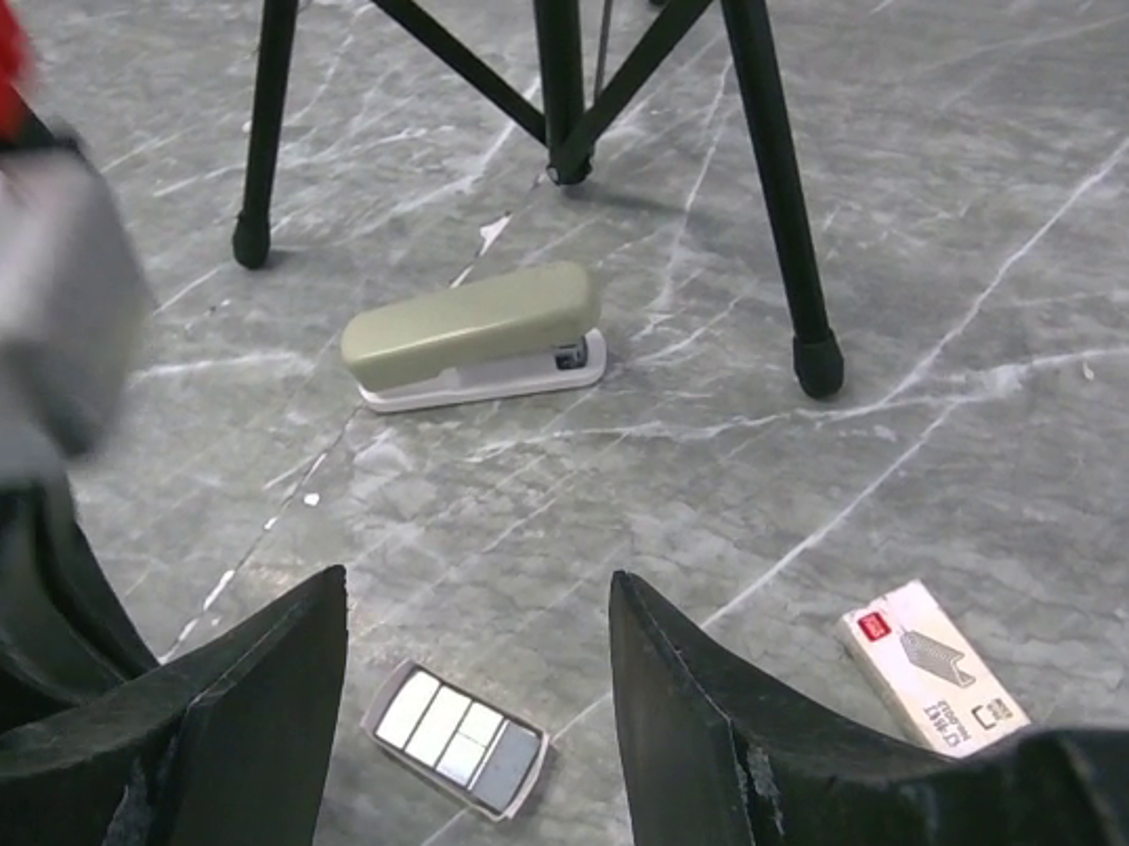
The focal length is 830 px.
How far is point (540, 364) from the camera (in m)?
0.343
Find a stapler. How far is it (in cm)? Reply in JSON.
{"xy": [504, 336], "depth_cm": 31.8}
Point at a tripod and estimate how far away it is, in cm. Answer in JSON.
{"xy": [565, 127], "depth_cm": 37.2}
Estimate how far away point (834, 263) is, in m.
0.364
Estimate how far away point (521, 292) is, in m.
0.318
